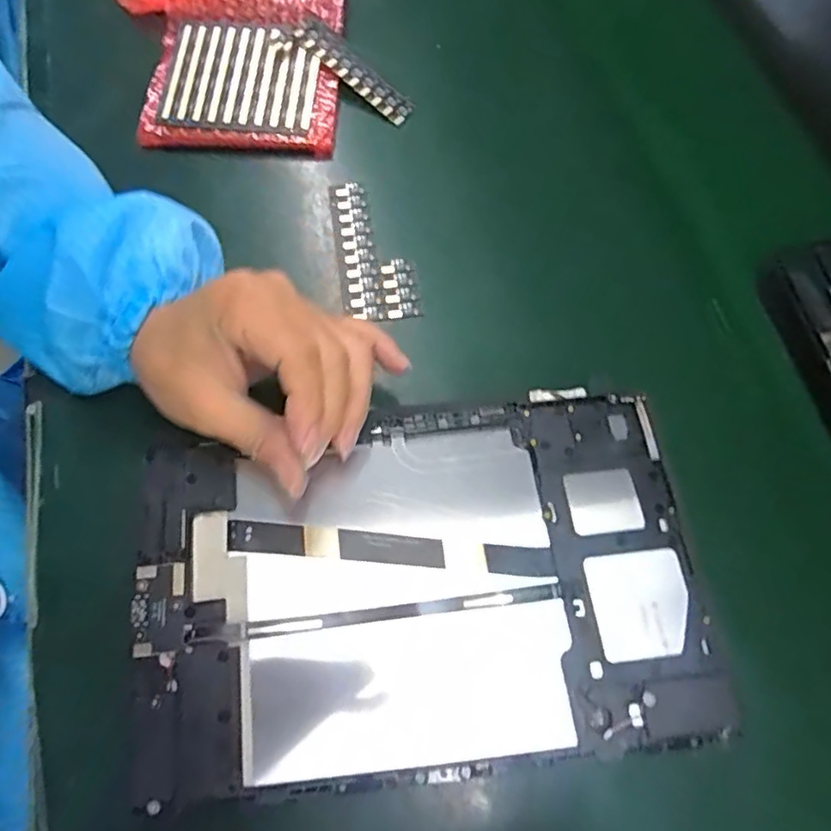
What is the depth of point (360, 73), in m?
0.408
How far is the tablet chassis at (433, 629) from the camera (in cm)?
27.0
